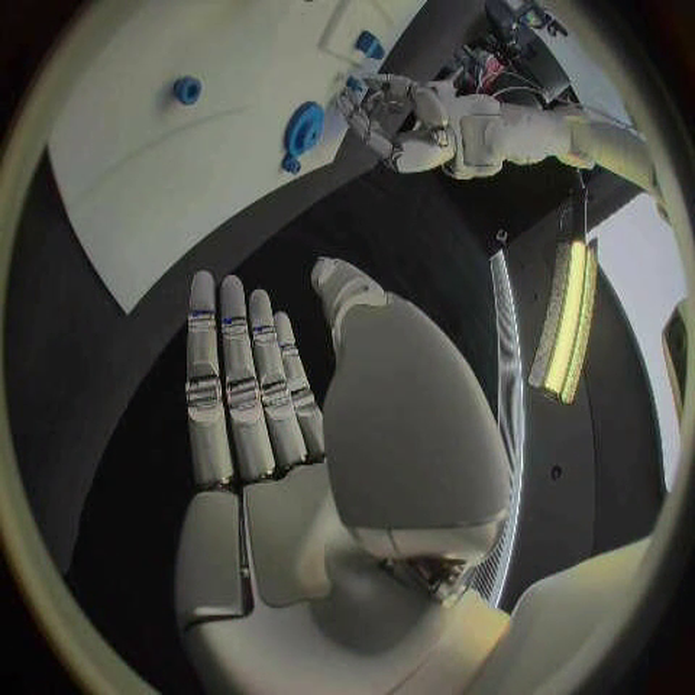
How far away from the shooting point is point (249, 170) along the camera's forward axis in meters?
0.164

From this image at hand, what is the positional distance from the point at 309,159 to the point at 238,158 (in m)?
0.153

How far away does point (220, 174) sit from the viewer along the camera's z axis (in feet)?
0.437

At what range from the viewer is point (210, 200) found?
0.473 feet

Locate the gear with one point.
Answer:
[304, 129]

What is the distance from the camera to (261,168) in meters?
0.178

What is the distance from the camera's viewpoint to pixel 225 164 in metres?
0.129

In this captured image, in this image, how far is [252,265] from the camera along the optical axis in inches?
12.18

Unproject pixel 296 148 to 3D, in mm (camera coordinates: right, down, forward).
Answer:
(-56, -194, 186)

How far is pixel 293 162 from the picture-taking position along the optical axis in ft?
0.668

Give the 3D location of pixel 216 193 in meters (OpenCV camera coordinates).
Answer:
(-0.124, -0.121, 0.145)

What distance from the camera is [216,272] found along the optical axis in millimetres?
246
